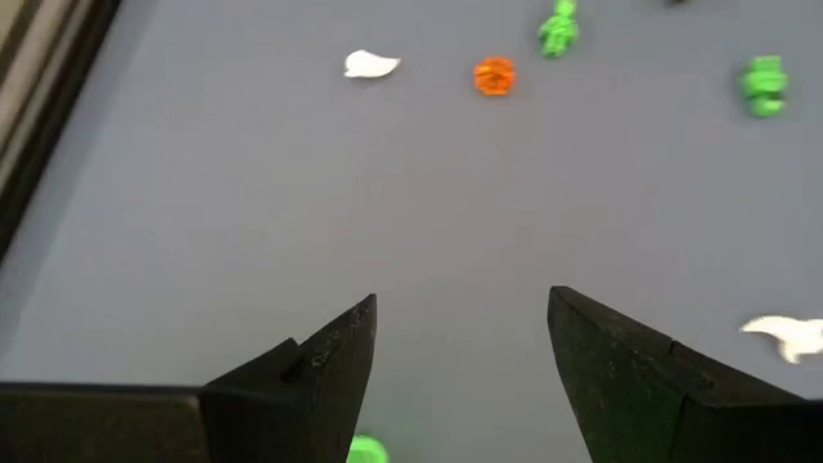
The physical width of the orange pumpkin comes out to 25 millimeters.
The green skeleton at column 558, row 30 sits 255 millimeters from the camera.
In camera coordinates, the orange pumpkin has a depth of 255 millimeters.
Looking through the camera, the white ghost at column 799, row 333 is about 211 millimeters away.
